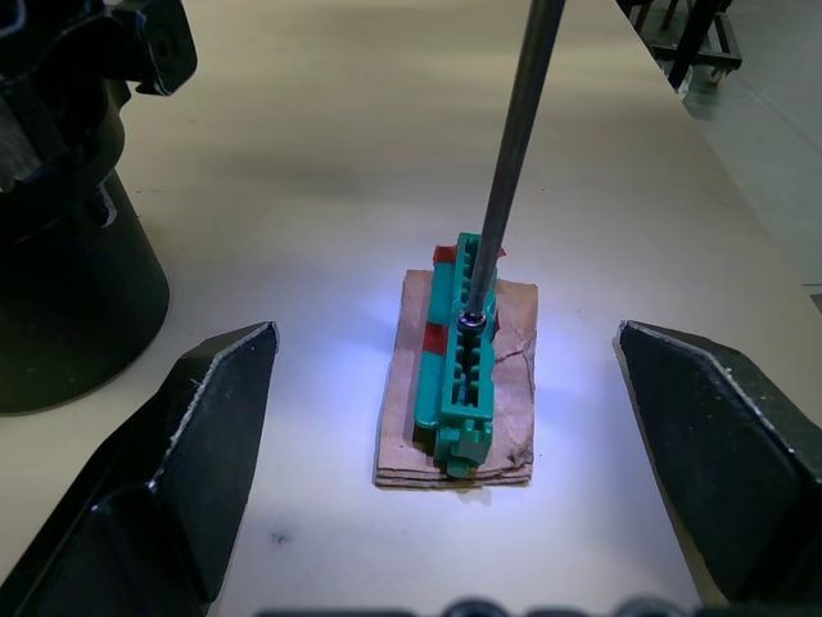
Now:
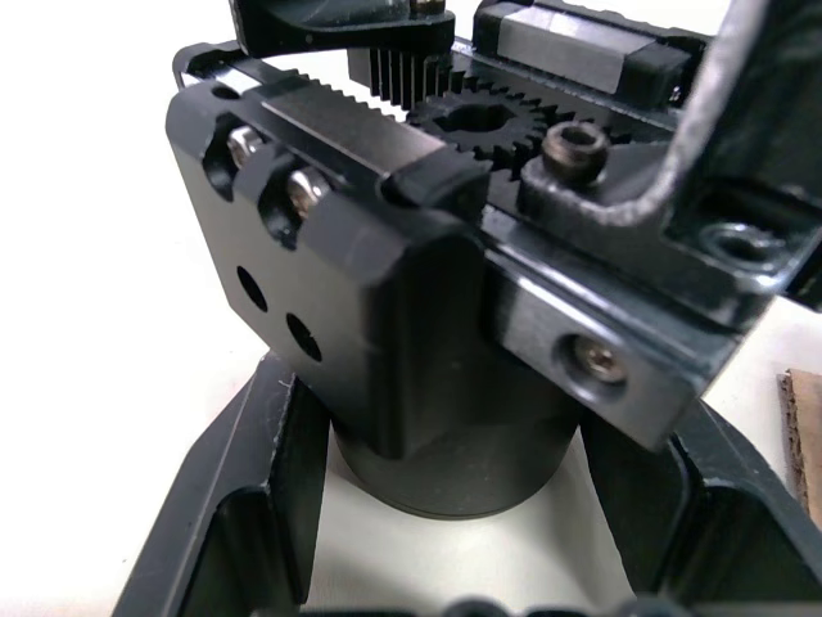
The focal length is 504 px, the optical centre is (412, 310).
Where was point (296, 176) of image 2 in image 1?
out of view
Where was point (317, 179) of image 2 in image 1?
out of view
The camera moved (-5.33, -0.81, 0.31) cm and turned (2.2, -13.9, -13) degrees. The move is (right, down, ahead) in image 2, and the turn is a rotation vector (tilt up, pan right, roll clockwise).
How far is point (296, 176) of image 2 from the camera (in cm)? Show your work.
Match in image 1: out of view, so can't triangulate
Estimated depth: about 5.1 cm
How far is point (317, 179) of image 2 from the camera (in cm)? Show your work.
Match in image 1: out of view, so can't triangulate
Estimated depth: about 5.0 cm
